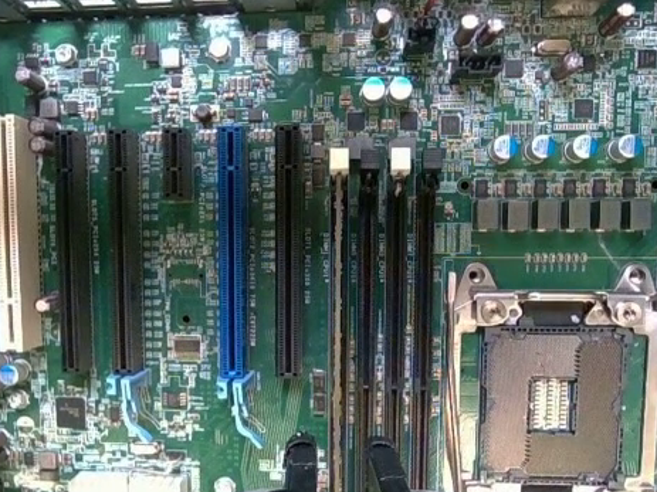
The empty processor socket @ 549,401 has a width of 49 millimetres.
The empty processor socket @ 549,401 and the green motherboard @ 180,274 are 145 millimetres apart.
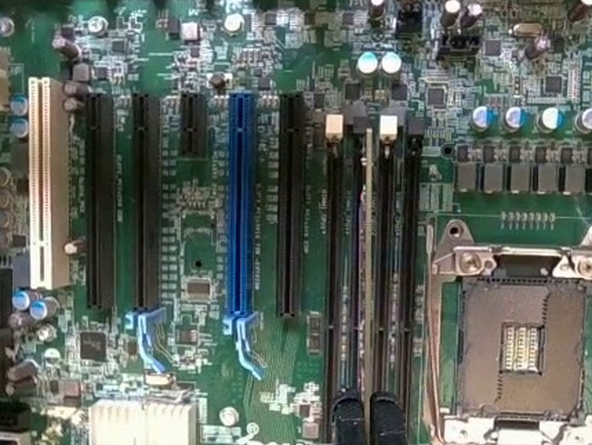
The motherboard @ 193,202 and the empty processor socket @ 522,348 are 149 millimetres apart.
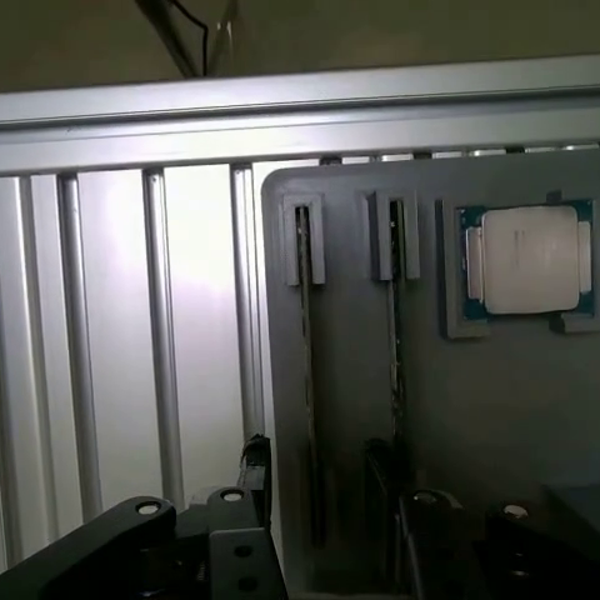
The processor @ 529,259 and the ram @ 308,374 are 98 millimetres apart.
